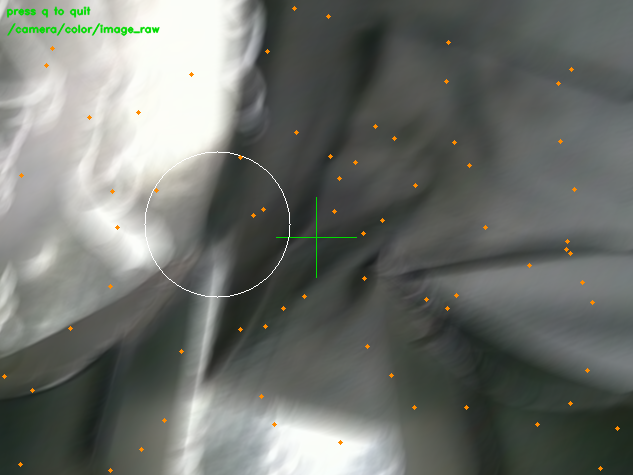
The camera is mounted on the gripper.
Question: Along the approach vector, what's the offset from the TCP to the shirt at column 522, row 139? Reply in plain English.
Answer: Close to 0.4 in.

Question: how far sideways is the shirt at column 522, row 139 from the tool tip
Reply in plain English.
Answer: I'd say 2.1 in right.

